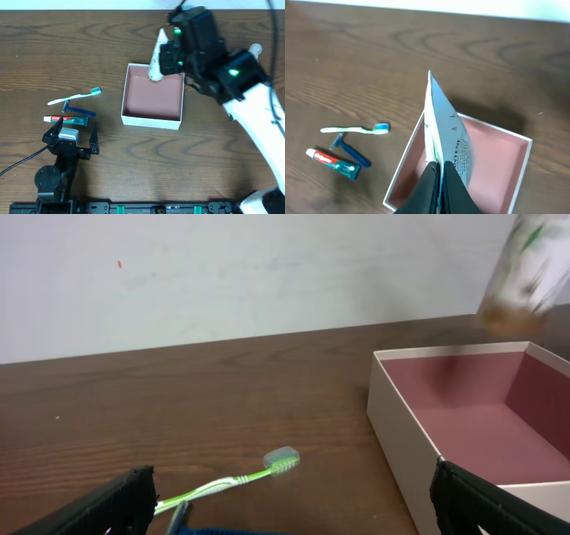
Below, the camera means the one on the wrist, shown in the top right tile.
the point at (352,175) z distance from camera (m): 0.446
est. distance the point at (551,175) to the tube seen at (443,128) (m): 0.351
the tube seen at (443,128) depth from viewpoint (m): 0.108
far object the point at (432,20) vs the point at (455,148): point at (432,20)
